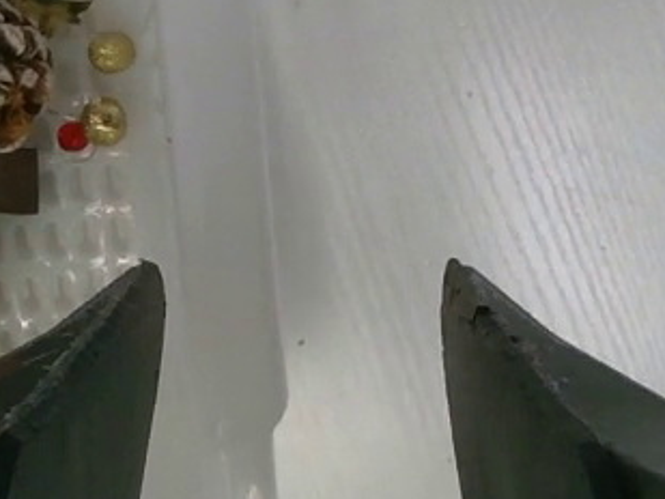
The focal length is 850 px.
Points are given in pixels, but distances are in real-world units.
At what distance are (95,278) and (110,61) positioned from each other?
0.067 meters

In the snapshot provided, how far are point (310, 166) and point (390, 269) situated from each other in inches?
1.58

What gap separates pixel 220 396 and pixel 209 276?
3.8 centimetres

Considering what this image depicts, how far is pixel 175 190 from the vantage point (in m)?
0.257

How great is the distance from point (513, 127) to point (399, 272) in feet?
0.183

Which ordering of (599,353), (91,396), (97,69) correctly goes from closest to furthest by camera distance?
(91,396) → (97,69) → (599,353)

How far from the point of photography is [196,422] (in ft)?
0.888

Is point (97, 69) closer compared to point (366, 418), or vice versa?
point (97, 69)

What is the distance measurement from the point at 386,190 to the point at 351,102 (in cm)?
2.9

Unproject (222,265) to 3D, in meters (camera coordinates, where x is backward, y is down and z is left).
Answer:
(-0.261, 0.005, 0.034)

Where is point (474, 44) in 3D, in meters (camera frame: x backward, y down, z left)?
(-0.249, -0.062, -0.043)

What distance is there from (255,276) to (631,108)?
12.5cm

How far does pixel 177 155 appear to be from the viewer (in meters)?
0.255

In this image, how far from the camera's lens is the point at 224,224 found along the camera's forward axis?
0.849 feet

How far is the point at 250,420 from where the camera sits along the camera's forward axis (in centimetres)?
27.0

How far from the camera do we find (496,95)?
9.90 inches

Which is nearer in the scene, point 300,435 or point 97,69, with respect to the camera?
point 97,69

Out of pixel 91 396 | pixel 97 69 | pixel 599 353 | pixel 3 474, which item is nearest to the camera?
pixel 3 474

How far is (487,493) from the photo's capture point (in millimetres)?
115

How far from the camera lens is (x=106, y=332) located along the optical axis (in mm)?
109

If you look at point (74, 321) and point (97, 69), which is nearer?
point (74, 321)

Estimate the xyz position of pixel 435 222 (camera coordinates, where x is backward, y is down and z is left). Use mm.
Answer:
(-258, -9, -31)

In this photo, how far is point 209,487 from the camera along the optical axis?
275mm
